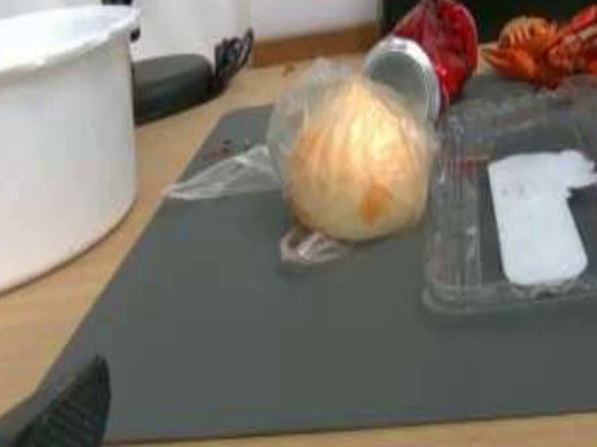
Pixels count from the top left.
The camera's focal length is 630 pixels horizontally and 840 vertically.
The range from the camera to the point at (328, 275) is 30 centimetres.
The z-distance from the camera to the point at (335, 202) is 31 centimetres.
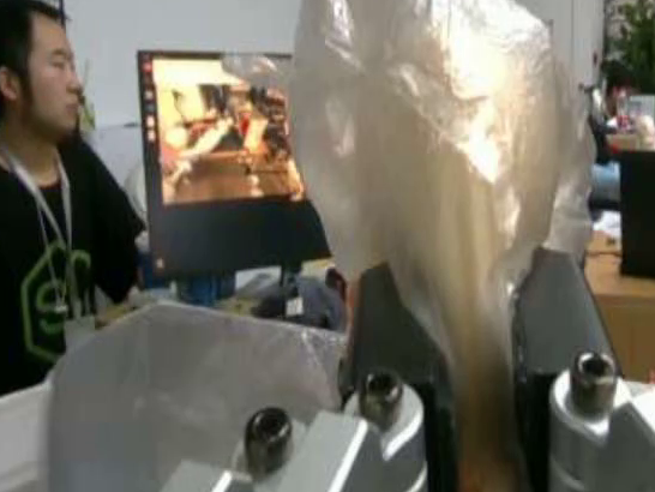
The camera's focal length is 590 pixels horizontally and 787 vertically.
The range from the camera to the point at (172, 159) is 125 centimetres.
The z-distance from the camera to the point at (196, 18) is 340 centimetres.
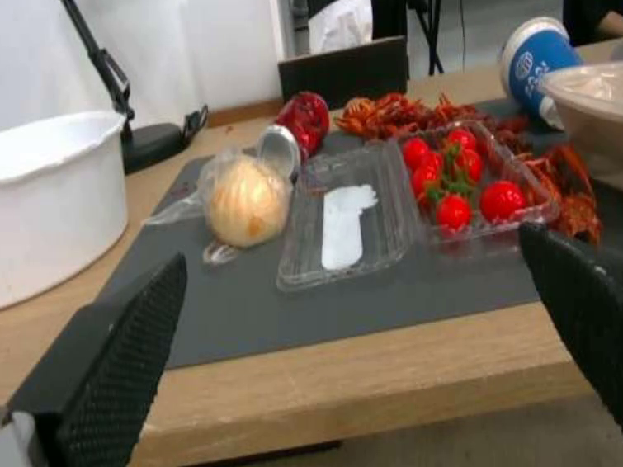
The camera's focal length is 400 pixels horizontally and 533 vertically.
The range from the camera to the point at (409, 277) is 29 centimetres.
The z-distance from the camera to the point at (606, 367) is 8 centimetres.
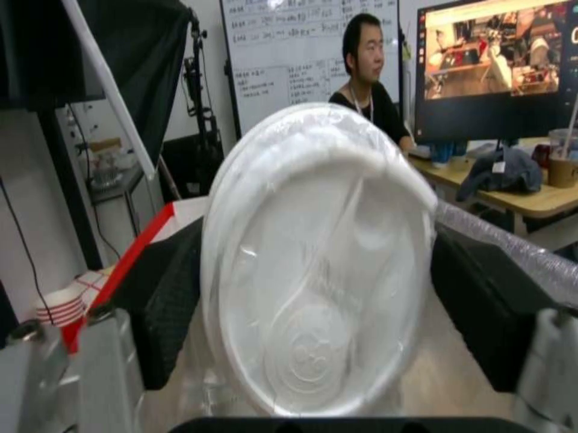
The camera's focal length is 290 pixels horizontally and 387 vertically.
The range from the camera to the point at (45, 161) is 99 centimetres.
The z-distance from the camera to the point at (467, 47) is 101 centimetres.
